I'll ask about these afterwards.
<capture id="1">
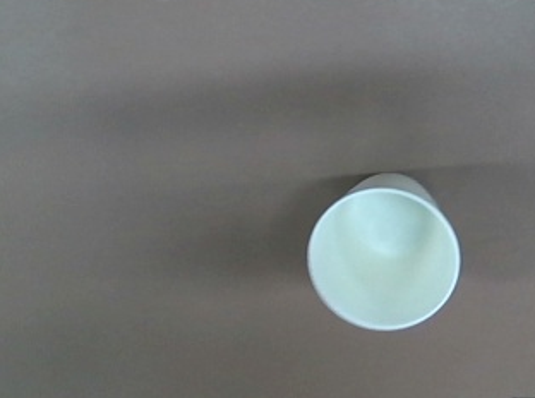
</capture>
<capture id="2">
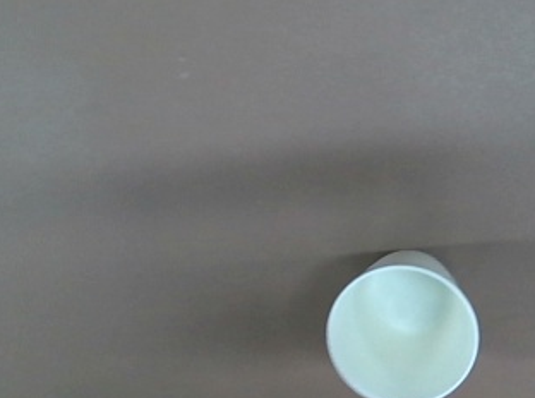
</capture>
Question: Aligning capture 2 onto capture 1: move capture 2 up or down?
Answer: up

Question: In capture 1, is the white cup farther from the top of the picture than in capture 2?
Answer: no

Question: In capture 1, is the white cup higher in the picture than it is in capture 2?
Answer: yes

